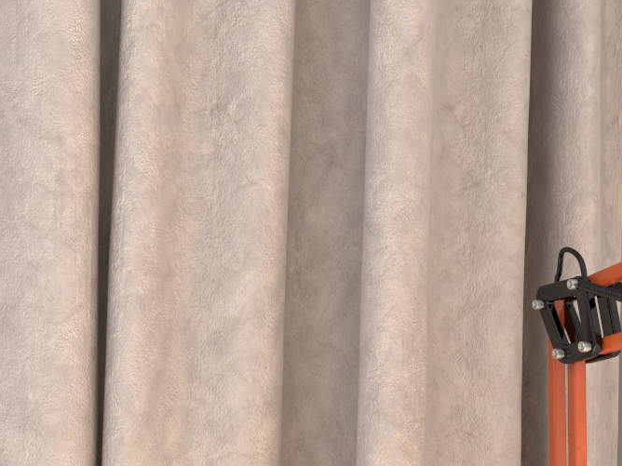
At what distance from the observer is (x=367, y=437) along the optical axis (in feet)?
1.96

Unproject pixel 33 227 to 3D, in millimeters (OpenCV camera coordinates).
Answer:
(-190, -4, 557)

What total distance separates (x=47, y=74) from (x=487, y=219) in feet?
1.15

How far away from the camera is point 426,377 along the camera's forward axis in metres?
0.62

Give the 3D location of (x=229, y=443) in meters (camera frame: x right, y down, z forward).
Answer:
(-0.06, 0.15, 0.61)

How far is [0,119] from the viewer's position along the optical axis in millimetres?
563

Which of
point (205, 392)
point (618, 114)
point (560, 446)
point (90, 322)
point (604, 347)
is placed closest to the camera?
point (604, 347)

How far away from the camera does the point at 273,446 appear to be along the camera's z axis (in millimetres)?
627

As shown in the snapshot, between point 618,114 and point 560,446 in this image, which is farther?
point 618,114

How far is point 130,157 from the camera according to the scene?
0.57m

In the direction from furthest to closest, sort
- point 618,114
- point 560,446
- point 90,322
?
point 618,114 → point 90,322 → point 560,446

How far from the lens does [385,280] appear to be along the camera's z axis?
1.94 ft

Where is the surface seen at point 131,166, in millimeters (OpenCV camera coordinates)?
(-126, -47, 572)

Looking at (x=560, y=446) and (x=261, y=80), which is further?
(x=261, y=80)

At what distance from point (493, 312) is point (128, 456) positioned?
298 mm

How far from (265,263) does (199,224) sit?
59mm

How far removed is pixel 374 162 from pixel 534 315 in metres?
0.22

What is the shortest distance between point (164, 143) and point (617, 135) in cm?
36

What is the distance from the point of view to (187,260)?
62 centimetres

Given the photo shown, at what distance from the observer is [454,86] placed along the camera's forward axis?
0.67m

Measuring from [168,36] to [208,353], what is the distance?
0.77 ft

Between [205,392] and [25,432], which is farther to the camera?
[205,392]

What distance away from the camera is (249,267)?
1.99 feet
